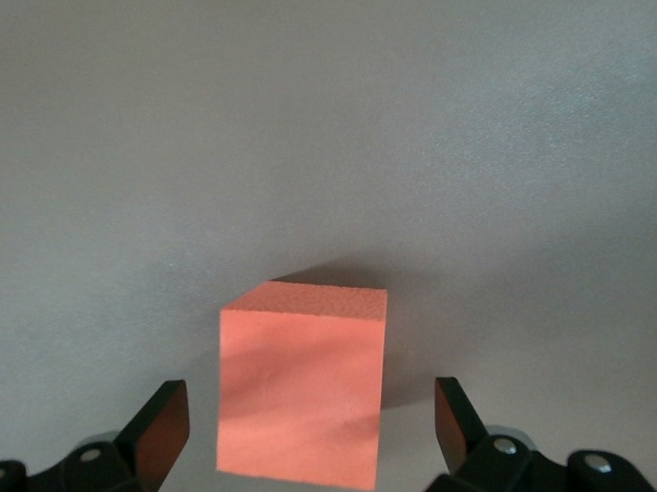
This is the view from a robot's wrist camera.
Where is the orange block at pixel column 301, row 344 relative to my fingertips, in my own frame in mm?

left: 2 mm; up: 24 mm; back: 18 mm

